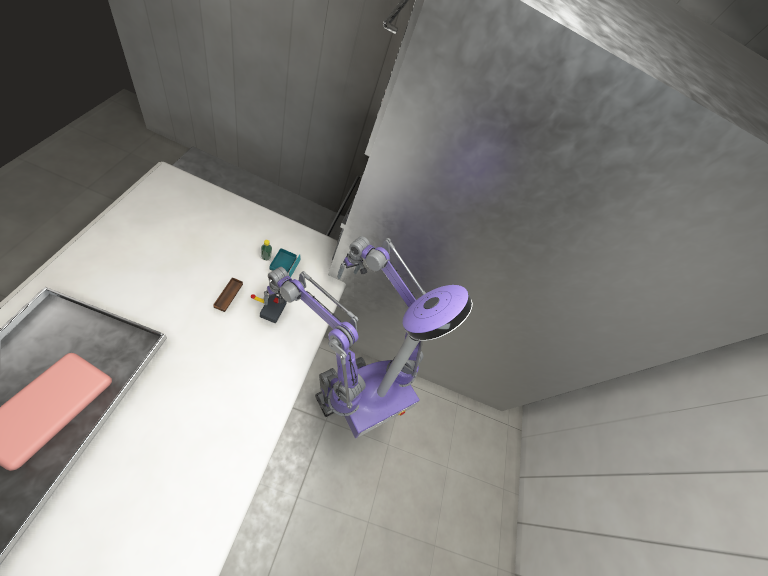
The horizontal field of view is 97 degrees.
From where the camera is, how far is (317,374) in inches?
99.20

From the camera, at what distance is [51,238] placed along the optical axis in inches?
93.98

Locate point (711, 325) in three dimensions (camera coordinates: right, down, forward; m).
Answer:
(1.385, 0.159, 1.433)

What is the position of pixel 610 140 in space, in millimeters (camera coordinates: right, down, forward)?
(654, -426, 978)

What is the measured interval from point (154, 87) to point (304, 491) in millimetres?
3244

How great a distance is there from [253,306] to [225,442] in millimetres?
633

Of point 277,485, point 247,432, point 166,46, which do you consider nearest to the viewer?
point 247,432

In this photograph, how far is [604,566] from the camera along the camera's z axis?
1.785 m

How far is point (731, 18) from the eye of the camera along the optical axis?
1.550 m

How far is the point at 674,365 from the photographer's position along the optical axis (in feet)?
6.160

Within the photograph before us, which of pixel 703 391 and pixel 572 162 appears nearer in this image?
pixel 572 162

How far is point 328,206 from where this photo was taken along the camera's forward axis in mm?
3234

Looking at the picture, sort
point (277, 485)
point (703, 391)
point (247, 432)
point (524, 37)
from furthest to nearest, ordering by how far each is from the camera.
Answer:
1. point (277, 485)
2. point (703, 391)
3. point (247, 432)
4. point (524, 37)

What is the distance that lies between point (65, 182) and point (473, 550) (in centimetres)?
401.9

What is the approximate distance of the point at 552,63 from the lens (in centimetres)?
87.3

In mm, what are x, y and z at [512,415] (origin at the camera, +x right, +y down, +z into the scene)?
(1089, 1081, 2872)

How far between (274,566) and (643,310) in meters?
2.340

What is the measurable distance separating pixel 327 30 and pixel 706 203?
2.117 m

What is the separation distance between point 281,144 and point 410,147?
79.60 inches

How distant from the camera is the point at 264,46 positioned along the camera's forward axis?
2229 millimetres

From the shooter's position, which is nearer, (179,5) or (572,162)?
(572,162)

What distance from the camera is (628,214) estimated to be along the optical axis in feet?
3.747

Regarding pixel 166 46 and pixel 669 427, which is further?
pixel 166 46
